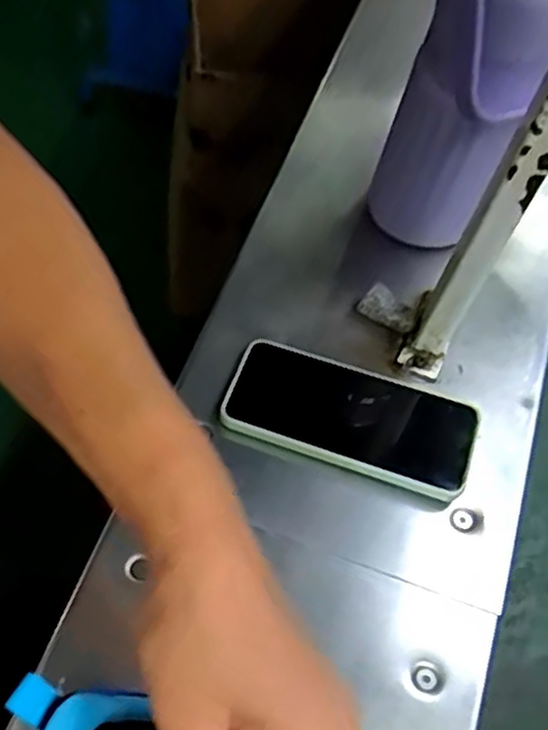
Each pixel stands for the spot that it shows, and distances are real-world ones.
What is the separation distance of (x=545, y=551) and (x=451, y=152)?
0.27 metres

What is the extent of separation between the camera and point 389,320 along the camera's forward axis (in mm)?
547

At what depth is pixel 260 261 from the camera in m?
0.60

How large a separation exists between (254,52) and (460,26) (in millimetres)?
703

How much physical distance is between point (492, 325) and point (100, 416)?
40.4 centimetres

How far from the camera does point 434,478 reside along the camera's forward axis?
45.9cm

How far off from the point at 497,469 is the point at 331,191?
27.5cm

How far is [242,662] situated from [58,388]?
0.12 metres

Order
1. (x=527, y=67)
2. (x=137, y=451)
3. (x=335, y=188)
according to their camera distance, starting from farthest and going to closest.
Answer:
(x=335, y=188) > (x=527, y=67) > (x=137, y=451)

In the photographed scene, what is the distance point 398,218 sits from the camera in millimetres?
603

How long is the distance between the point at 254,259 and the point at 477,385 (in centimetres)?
19.7

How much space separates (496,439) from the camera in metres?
0.51

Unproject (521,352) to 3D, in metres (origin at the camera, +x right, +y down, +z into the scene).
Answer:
(0.174, -0.001, 0.560)

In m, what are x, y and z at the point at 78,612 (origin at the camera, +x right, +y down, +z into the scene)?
(-0.140, 0.179, 0.470)

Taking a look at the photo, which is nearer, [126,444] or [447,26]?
[126,444]

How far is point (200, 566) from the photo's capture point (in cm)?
21.8

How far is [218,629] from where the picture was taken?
21.0 centimetres

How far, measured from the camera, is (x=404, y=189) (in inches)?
23.10

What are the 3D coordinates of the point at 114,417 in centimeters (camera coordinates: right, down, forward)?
(-5.6, 1.9, 24.1)

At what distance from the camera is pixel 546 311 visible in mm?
586

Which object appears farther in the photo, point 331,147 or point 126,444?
point 331,147

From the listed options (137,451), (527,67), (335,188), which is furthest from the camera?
(335,188)
